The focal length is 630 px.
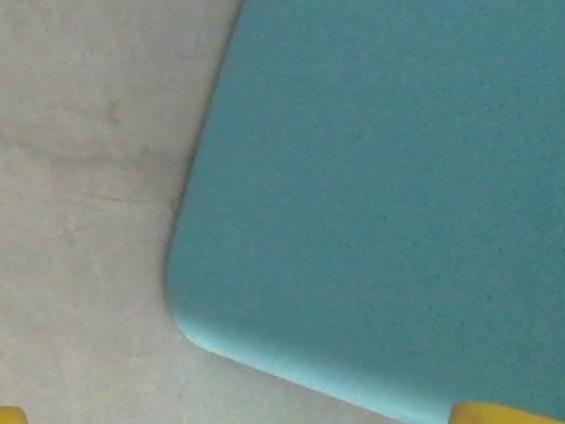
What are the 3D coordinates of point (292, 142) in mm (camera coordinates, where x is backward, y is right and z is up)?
(-211, 3, 23)

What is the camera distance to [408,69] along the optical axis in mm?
190

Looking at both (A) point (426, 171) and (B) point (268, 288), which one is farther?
(B) point (268, 288)

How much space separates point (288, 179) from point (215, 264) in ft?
0.131

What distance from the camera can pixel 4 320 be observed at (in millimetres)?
183

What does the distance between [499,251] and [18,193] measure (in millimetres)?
135

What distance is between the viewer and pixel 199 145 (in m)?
0.239

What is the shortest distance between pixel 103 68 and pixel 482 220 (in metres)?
0.129

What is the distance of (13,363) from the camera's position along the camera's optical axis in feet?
0.611

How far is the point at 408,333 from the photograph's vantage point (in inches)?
6.62

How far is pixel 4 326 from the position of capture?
0.600ft

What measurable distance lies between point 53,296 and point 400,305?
4.22 inches

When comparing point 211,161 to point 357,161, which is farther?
point 211,161

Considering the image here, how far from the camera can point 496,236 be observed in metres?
0.158

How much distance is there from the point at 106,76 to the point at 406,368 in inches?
5.19

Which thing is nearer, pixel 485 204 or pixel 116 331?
pixel 485 204

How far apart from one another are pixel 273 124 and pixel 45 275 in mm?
91

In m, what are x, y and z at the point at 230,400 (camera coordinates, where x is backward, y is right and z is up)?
(-0.268, -0.022, -0.080)

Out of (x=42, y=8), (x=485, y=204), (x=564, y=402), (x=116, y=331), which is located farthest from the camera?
(x=116, y=331)

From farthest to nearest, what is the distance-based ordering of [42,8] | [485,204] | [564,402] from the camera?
1. [42,8]
2. [485,204]
3. [564,402]

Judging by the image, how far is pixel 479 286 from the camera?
0.158 meters

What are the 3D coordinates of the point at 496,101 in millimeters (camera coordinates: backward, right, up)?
(-169, 56, 29)

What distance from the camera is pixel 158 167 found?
0.228m
